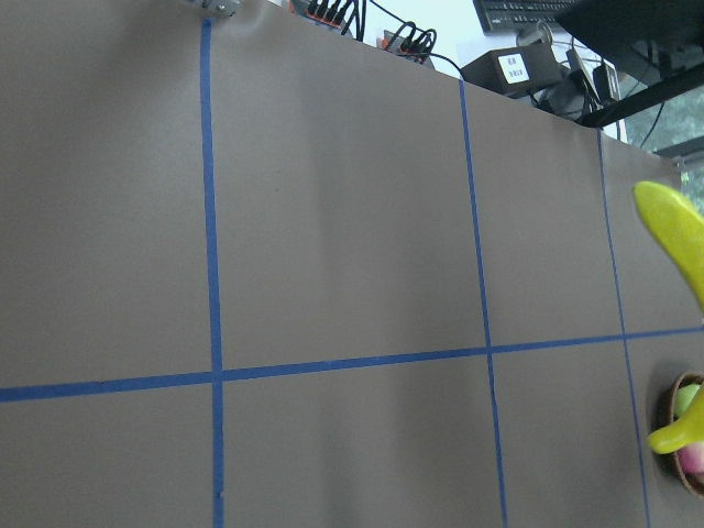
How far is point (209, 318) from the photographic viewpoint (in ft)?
1.536

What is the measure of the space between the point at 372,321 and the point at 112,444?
28.9 centimetres

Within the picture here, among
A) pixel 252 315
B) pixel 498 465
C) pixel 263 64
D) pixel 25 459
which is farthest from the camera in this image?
pixel 498 465

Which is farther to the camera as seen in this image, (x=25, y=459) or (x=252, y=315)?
(x=252, y=315)

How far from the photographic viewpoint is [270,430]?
0.486 metres

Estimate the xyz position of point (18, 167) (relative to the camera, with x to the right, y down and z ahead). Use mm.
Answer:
(-259, -76, 395)

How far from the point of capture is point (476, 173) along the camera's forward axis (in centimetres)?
74.8

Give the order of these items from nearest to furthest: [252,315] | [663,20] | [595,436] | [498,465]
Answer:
1. [252,315]
2. [498,465]
3. [595,436]
4. [663,20]

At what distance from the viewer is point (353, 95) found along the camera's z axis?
24.51 inches

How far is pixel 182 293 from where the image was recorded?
0.457 metres

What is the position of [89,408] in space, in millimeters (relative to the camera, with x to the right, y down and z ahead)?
(-205, 111, 398)

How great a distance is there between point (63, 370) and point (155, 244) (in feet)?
0.409

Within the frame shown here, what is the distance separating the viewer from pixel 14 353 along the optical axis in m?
0.374

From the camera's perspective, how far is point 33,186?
1.309 ft

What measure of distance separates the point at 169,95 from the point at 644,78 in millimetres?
1044

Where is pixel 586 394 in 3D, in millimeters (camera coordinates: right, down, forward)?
(383, 209, 832)

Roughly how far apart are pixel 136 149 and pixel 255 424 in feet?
0.893

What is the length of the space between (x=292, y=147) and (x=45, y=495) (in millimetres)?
383

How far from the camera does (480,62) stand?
91.9 cm

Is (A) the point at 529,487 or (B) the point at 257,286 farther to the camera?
(A) the point at 529,487

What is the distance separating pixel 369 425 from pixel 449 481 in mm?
144

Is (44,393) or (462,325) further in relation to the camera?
(462,325)

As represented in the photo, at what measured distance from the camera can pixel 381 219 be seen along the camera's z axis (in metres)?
0.618
